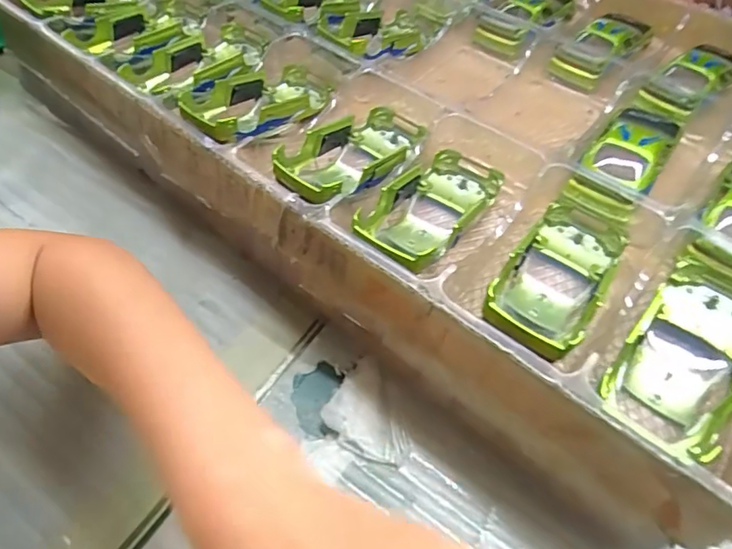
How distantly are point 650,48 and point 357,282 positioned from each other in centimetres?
42.1

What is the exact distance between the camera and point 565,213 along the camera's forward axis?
36.8 cm

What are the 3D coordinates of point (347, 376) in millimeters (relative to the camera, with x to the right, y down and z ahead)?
(-13, 64, 350)

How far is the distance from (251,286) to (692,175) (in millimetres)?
343

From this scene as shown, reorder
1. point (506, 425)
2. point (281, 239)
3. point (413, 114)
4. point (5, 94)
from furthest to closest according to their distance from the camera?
point (5, 94)
point (413, 114)
point (281, 239)
point (506, 425)

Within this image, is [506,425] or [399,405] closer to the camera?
[506,425]

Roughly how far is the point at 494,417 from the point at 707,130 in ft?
1.091

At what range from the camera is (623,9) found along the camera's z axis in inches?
20.45

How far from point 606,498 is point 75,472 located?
28.2 cm

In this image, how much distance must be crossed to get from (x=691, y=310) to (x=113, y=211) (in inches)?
16.32

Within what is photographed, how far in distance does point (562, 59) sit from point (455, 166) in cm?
18.0

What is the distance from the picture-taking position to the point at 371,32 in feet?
1.627

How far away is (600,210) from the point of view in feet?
1.219

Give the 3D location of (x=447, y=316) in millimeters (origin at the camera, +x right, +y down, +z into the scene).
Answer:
(41, 20, 279)

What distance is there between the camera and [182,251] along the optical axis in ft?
1.339

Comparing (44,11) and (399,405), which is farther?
(44,11)

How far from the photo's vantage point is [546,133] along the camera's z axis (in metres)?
0.461

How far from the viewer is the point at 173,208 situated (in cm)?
42.8

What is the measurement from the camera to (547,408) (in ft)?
0.879

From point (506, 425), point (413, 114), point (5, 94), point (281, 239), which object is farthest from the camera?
point (5, 94)

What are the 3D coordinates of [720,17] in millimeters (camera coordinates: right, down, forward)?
(332, -242, 495)

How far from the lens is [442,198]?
0.375 meters

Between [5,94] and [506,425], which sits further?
[5,94]
